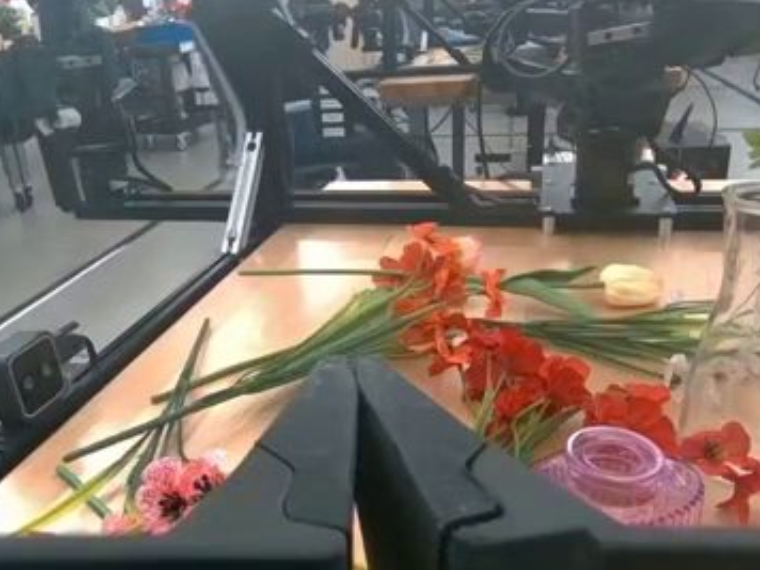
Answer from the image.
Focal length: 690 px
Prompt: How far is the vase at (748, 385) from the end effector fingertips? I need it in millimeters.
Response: About 317 millimetres from the vase at (748, 385).

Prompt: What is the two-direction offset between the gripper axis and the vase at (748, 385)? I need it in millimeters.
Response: Shift 215 millimetres right and 115 millimetres down.

